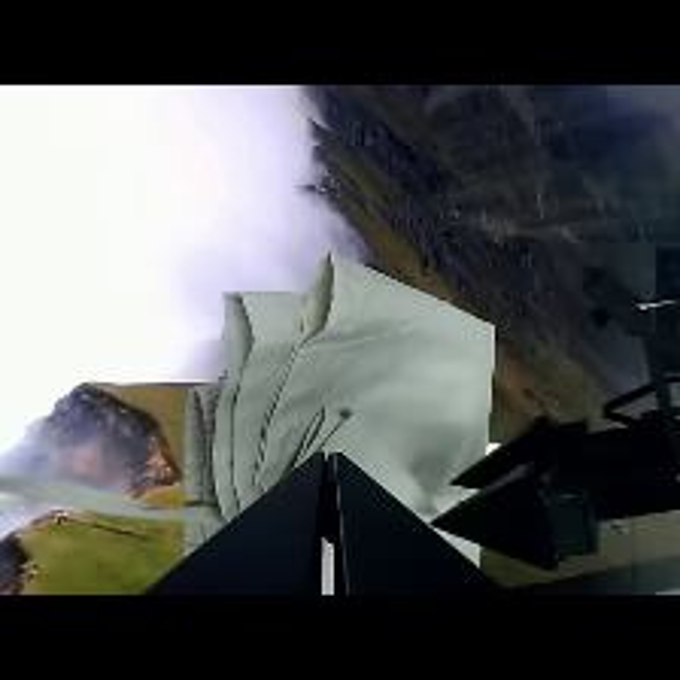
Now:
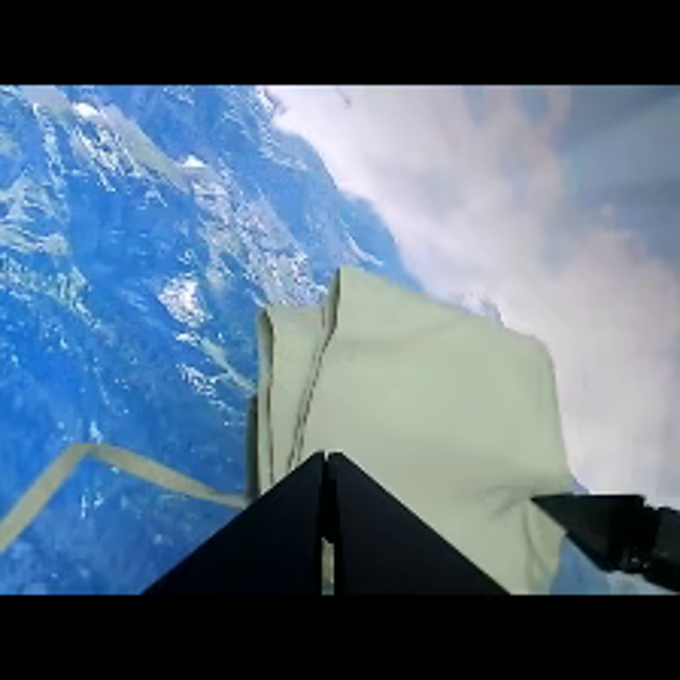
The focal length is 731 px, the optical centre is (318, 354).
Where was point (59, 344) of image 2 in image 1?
out of view
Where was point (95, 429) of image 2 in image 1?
out of view
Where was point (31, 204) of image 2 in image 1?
out of view
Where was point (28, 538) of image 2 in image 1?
out of view
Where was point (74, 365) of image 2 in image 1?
out of view
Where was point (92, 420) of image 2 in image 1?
out of view
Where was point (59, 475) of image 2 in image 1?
out of view
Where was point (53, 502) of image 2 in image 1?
out of view
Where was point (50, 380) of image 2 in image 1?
out of view
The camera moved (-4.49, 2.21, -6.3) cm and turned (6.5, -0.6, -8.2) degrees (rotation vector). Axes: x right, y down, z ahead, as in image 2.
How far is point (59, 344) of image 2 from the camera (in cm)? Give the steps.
Same point in image 1: out of view, so can't triangulate
Estimated depth ~ 37.2 cm
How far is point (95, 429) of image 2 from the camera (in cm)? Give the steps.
Same point in image 1: out of view, so can't triangulate
Estimated depth ~ 38.3 cm
